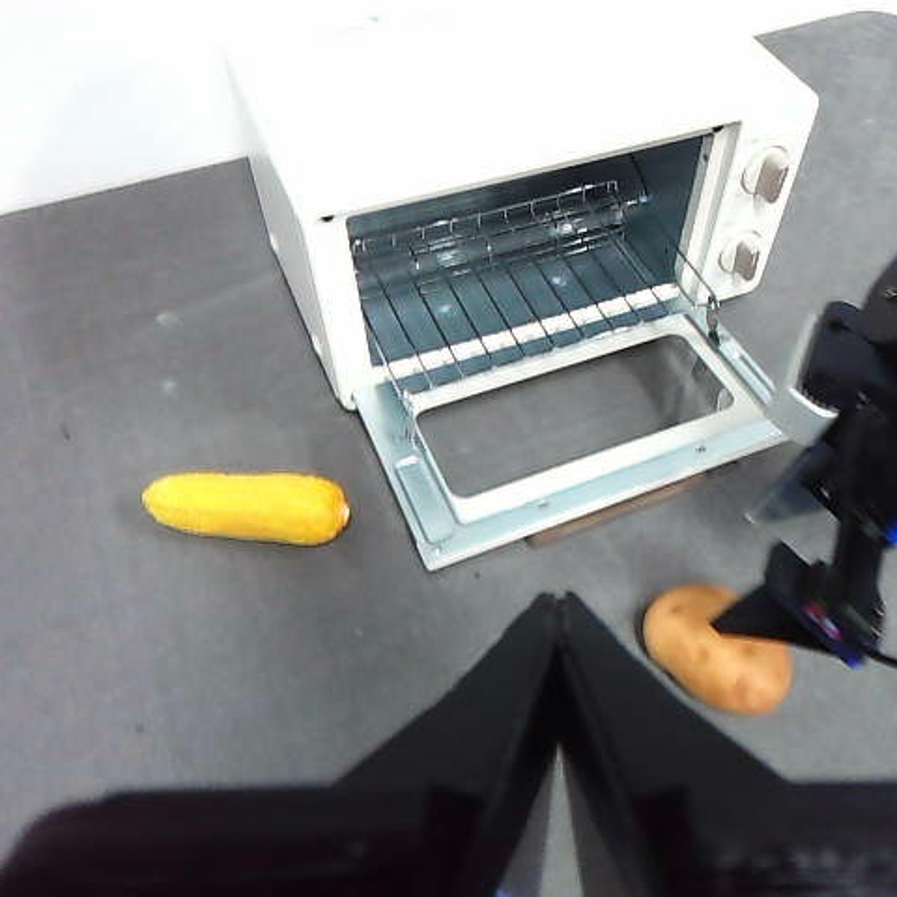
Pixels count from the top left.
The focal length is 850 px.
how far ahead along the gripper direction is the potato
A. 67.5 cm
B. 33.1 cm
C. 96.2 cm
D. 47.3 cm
B. 33.1 cm
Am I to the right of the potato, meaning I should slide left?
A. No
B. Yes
A. No
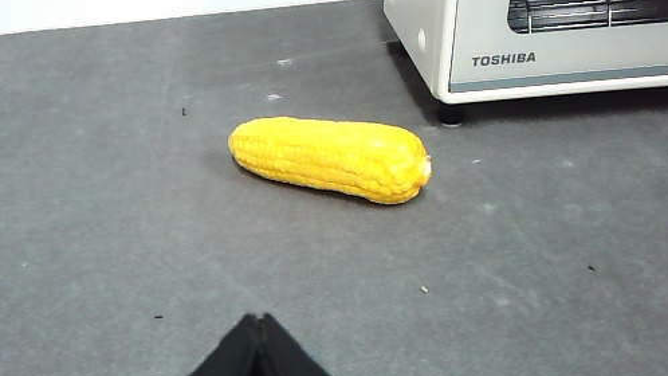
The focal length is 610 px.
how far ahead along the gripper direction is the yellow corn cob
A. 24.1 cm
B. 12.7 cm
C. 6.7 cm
A. 24.1 cm
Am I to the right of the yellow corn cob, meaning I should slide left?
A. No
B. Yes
A. No
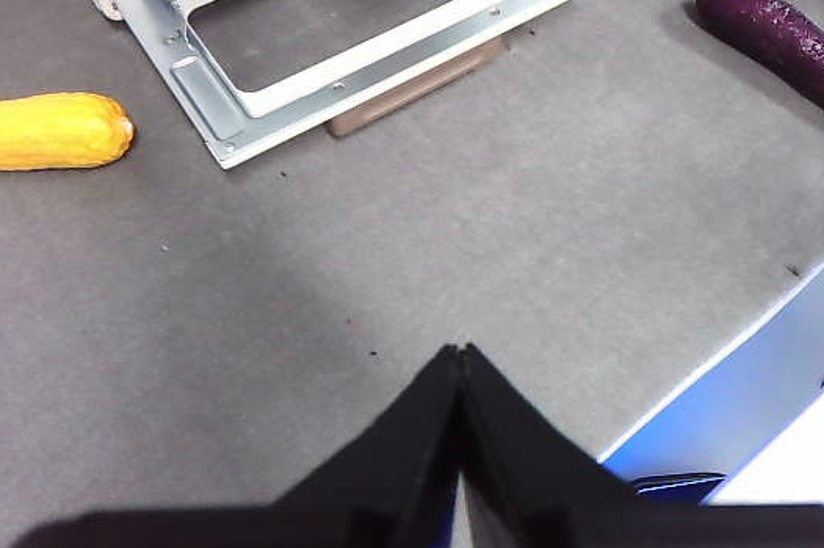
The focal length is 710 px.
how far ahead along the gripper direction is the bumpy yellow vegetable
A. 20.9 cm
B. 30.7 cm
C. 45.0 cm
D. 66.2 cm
B. 30.7 cm
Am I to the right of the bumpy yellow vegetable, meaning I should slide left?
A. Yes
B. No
A. Yes
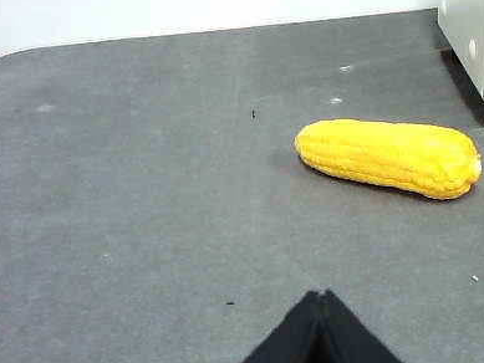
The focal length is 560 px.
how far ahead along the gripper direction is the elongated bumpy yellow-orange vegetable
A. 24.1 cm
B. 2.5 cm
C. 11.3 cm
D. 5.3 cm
A. 24.1 cm
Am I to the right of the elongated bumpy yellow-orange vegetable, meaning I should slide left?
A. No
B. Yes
A. No
